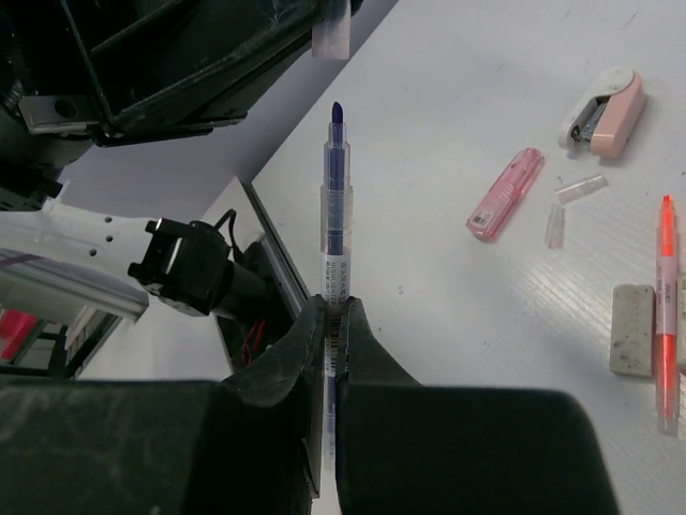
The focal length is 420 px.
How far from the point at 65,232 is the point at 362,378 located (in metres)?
0.415

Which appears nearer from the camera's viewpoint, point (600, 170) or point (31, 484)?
point (31, 484)

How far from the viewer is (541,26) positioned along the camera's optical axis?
16.07 inches

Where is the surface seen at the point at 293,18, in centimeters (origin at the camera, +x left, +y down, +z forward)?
(1.5, -5.8, 10.4)

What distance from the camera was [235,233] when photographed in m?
0.634

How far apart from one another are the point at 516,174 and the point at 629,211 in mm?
89

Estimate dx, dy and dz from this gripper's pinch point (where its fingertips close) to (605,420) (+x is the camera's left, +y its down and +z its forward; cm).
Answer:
(-15.2, 7.7, 9.2)

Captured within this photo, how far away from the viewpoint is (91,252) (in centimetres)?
39.7

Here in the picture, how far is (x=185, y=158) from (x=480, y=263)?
1.727 ft

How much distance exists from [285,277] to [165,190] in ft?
1.073

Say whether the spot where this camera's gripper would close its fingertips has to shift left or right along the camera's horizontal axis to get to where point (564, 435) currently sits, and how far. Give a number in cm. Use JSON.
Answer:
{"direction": "right", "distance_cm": 2.2}

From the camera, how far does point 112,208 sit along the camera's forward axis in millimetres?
673

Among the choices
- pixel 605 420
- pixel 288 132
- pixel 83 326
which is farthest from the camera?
pixel 83 326

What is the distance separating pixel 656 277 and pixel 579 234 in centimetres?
5.7

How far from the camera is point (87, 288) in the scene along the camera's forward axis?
686mm

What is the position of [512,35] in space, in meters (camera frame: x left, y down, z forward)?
(-0.165, -0.225, 0.429)

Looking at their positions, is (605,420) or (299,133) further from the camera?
(299,133)

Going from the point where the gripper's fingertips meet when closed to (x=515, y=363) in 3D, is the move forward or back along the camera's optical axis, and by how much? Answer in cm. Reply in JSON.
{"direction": "forward", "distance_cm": 14.0}

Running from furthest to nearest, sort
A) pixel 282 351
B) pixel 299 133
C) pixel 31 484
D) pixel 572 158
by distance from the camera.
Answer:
pixel 299 133 → pixel 572 158 → pixel 282 351 → pixel 31 484

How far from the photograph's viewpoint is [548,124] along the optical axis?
354 mm

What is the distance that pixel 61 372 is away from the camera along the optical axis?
1463 mm

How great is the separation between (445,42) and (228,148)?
0.377 meters

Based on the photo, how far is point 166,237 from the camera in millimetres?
410

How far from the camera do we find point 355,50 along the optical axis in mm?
676

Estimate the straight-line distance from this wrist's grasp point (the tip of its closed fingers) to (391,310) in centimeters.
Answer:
23.8

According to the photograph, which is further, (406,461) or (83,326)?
(83,326)

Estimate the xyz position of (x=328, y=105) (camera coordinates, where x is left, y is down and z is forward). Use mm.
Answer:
(35, -220, 621)
